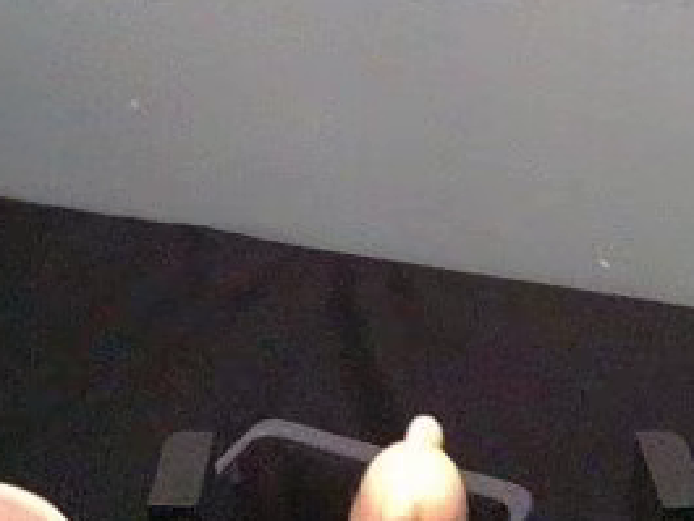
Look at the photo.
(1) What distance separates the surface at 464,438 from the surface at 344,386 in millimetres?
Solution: around 66mm
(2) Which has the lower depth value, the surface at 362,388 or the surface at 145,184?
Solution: the surface at 362,388
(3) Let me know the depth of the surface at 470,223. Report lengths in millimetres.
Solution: around 523mm
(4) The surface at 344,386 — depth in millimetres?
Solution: around 460mm
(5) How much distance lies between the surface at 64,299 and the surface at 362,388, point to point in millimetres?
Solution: around 201mm
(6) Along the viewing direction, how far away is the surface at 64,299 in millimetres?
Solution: around 572mm
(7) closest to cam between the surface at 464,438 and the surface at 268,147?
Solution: the surface at 464,438
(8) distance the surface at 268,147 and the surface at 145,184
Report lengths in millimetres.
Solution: around 108mm
